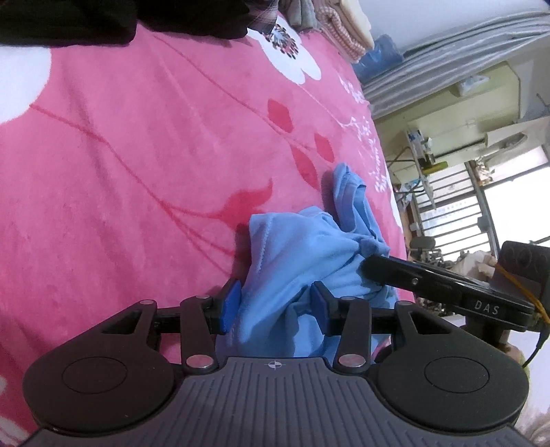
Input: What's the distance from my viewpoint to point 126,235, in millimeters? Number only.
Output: 118
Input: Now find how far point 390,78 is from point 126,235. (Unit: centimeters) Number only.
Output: 181.9
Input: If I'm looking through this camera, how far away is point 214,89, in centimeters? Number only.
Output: 19.4
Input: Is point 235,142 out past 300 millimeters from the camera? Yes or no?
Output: No.
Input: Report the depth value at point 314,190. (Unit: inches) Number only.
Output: 11.0
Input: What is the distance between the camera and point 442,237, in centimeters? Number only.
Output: 252.3
